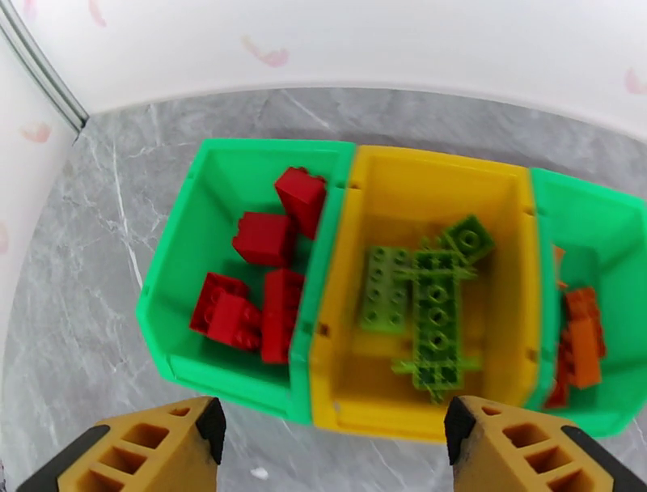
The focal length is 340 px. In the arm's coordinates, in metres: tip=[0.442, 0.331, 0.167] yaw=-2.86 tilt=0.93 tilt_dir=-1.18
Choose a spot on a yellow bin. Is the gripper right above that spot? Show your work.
Yellow bin: pixel (380, 409)
Spot straight below the gripper: (361, 408)
Error right in the image ≈ 0.010 m
Error up in the image ≈ -0.001 m
Image right, in the arm's axes = (cos(yaw), sin(yaw)) = (cos(-2.86), sin(-2.86)) = (-0.961, -0.278)
Image up, in the arm's axes = (-sin(yaw), cos(yaw)) = (0.278, -0.961)
Move = error right × image right + error up × image up = 0.010 × (-0.961, -0.278) + (-0.001) × (0.278, -0.961) = (-0.010, -0.002) m
New position = tip + move = (0.442, 0.331) + (-0.010, -0.002) = (0.432, 0.329) m
Distance to move = √((-0.010)² + (-0.002)²) = 0.010 m
Lined up (within 0.02 m)? 0.010 < 0.02, so yes
